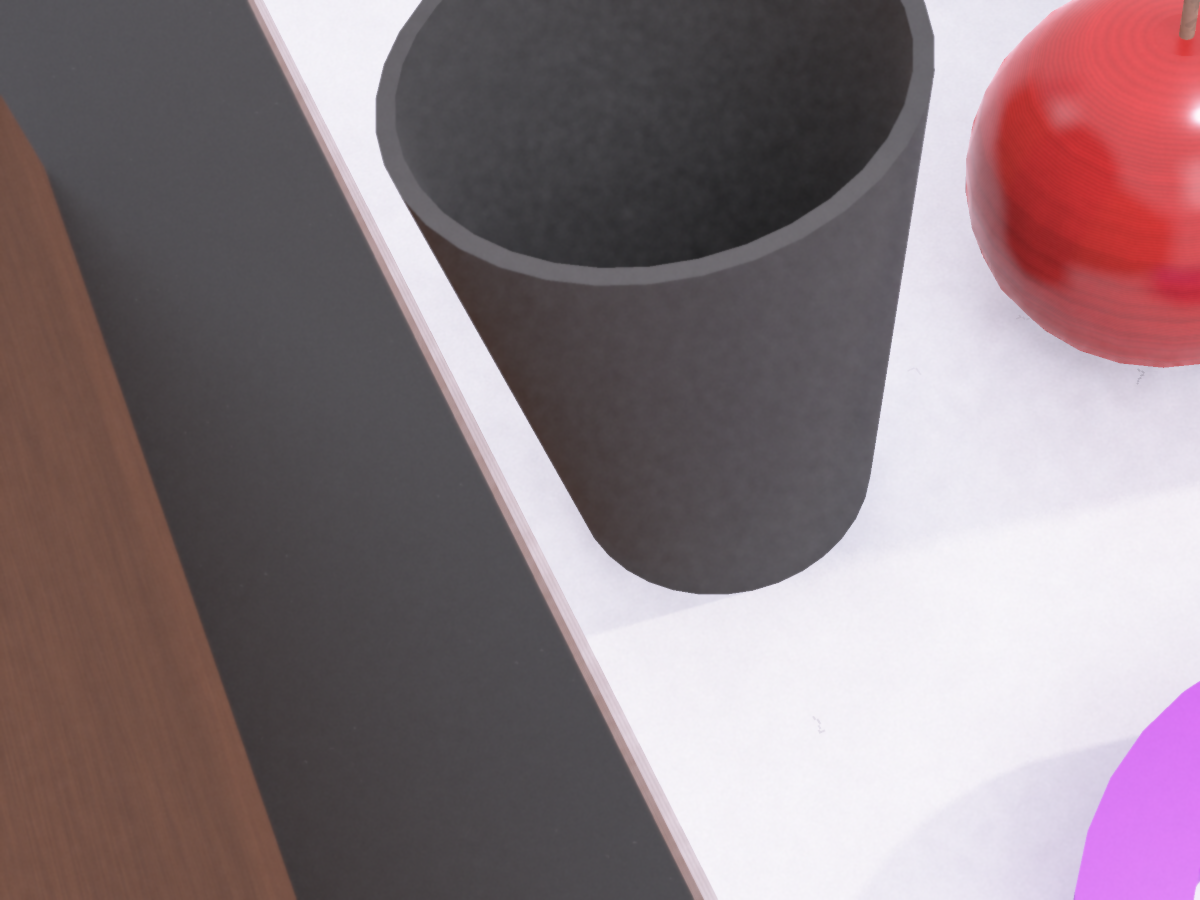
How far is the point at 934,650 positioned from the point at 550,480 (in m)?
0.082

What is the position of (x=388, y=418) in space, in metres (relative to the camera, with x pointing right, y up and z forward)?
(-0.179, 0.027, 1.473)

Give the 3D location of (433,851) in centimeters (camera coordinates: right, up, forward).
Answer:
(-11.9, -28.7, 124.3)

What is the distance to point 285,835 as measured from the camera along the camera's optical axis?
1.269 metres

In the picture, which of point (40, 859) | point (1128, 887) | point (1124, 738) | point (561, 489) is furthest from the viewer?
point (40, 859)

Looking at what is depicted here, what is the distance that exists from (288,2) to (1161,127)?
0.770ft

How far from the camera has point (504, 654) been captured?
1325 mm

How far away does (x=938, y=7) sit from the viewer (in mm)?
397

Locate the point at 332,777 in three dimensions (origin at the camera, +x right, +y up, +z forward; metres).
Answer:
(-0.198, -0.243, 1.289)

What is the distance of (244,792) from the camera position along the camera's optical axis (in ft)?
4.026

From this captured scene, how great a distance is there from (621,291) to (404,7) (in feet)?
0.726

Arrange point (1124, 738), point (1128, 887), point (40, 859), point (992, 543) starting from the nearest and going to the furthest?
point (1128, 887) < point (1124, 738) < point (992, 543) < point (40, 859)

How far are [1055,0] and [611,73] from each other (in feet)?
0.475

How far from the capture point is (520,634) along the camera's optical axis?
1.333 metres

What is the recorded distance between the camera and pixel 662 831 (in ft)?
1.045

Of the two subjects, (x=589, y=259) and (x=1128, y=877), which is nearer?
(x=1128, y=877)

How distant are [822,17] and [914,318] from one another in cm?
8.9

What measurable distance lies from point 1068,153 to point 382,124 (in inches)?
4.59

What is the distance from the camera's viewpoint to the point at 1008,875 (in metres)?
0.281

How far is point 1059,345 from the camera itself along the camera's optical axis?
33.9 cm

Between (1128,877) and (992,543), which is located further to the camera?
(992,543)

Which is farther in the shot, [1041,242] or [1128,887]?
[1041,242]

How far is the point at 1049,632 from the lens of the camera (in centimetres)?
30.4
